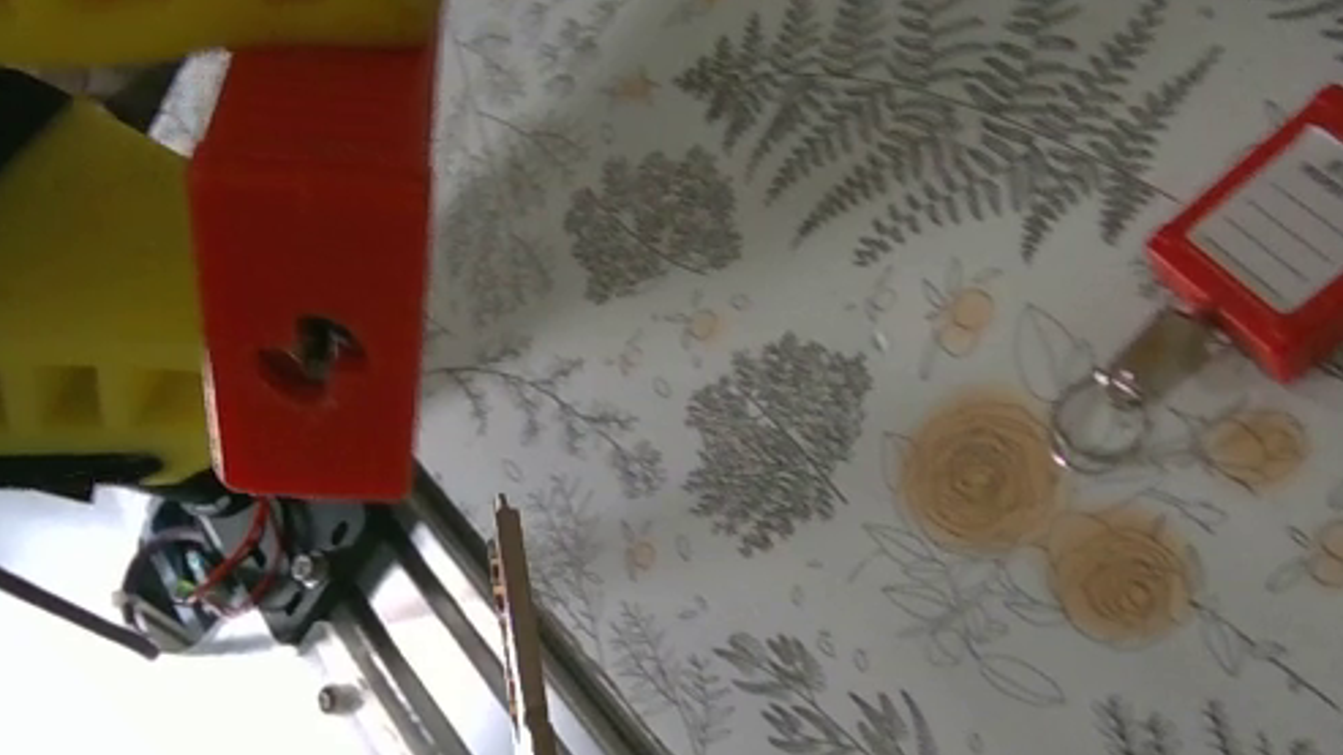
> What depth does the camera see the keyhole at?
10.2 centimeters
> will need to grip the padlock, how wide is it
2.0 centimeters
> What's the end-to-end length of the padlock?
4.4 centimeters
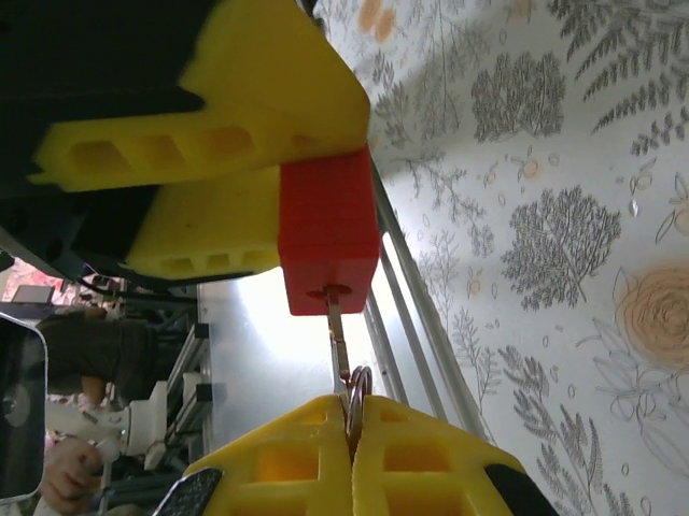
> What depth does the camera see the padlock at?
8.2 centimeters
